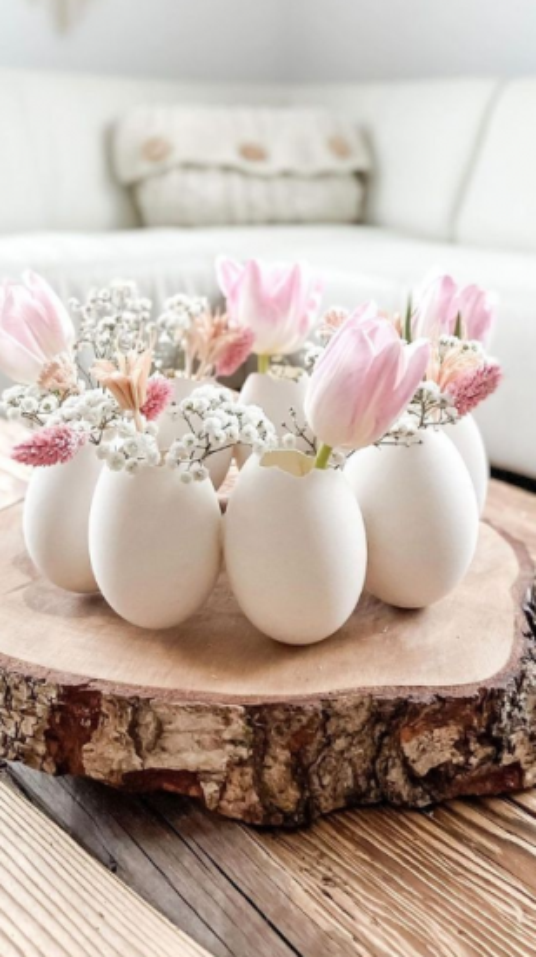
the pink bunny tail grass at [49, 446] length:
2.5 cm
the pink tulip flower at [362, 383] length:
5.0 cm
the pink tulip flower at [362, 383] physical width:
3.1 cm
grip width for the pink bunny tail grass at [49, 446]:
1.1 cm
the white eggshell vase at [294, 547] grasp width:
4.7 cm
